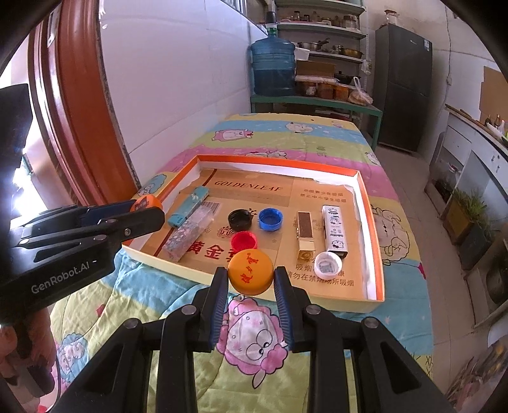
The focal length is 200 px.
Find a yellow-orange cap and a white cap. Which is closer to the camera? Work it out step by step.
Yellow-orange cap: pixel (251, 268), depth ≈ 12.0 cm
White cap: pixel (327, 264), depth ≈ 19.8 cm
Compare the depths: 12.0 < 19.8
Closer: yellow-orange cap
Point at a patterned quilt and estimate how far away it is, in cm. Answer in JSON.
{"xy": [251, 373], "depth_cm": 13.3}
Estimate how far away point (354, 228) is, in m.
0.240
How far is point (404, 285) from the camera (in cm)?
17.2
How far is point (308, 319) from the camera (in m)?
0.073
